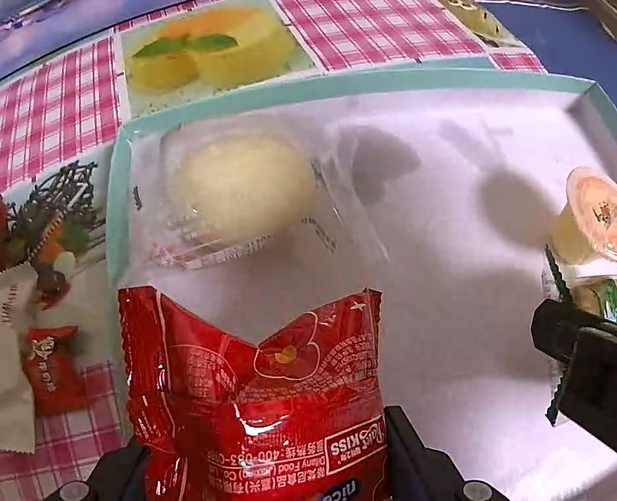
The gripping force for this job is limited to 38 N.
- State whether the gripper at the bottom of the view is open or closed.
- closed around a red packet
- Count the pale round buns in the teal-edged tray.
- one bun
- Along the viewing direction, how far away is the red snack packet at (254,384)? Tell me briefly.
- Approximately 8.4 cm.
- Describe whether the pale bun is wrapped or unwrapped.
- The bun is wrapped in clear plastic.
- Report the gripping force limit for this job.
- 38 N
